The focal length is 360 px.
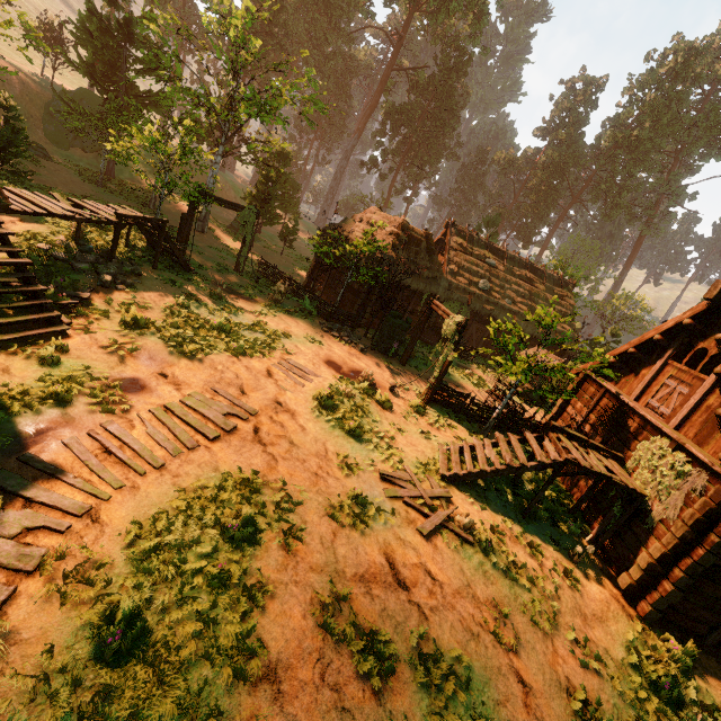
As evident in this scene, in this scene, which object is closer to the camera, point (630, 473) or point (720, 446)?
point (720, 446)

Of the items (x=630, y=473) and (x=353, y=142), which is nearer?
(x=630, y=473)

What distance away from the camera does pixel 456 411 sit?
1503 cm

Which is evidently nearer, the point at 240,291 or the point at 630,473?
the point at 630,473

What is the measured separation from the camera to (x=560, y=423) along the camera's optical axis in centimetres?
1511

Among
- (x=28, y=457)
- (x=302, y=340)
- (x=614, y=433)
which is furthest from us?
(x=302, y=340)

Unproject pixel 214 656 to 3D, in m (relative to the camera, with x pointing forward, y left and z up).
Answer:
(4.55, 1.84, -3.73)

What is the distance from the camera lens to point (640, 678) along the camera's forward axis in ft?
24.3

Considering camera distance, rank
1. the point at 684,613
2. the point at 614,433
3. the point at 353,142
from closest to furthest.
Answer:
the point at 684,613 → the point at 614,433 → the point at 353,142

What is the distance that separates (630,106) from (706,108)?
34.6 ft

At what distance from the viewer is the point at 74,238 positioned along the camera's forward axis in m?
12.8

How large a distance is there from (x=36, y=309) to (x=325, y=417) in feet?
26.7

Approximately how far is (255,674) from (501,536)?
648 centimetres

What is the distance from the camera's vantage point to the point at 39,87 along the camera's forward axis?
29.4 m

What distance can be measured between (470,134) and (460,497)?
89.7 m

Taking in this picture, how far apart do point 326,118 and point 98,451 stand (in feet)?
213

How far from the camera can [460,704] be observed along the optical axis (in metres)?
5.57

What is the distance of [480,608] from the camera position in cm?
710

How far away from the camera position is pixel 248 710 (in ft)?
14.2

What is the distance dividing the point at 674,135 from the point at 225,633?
74.9 m

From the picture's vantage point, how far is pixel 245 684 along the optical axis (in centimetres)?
449

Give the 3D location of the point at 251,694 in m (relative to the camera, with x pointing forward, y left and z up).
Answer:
(4.46, 1.35, -4.13)

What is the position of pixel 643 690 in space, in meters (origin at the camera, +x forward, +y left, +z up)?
(7.30, -5.73, -6.67)
